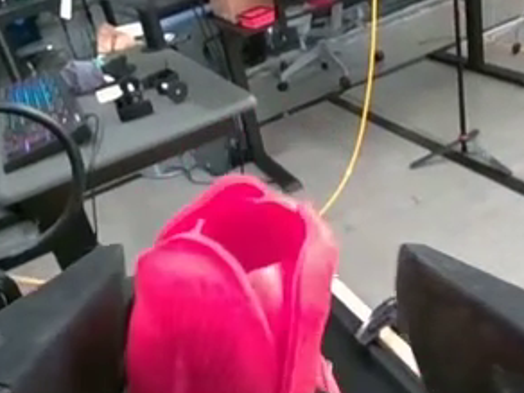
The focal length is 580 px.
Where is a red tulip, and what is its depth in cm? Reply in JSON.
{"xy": [228, 322], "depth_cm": 8.2}
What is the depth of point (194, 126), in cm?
99.1
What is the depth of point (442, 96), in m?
3.062
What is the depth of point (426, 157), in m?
2.586
